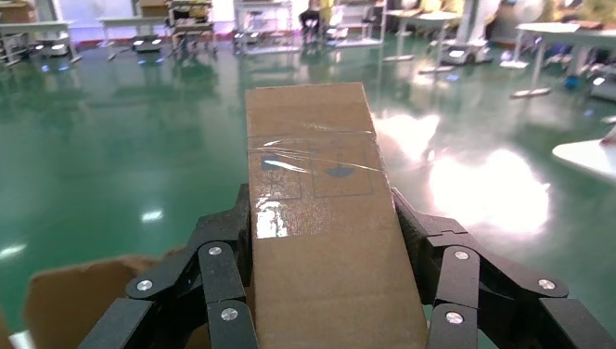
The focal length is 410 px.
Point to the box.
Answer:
[327, 235]

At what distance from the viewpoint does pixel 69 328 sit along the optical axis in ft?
1.24

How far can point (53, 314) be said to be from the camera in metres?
0.37

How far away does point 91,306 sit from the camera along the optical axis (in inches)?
15.00

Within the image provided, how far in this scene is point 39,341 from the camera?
36.9cm

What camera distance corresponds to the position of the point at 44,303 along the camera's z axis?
36.2 centimetres
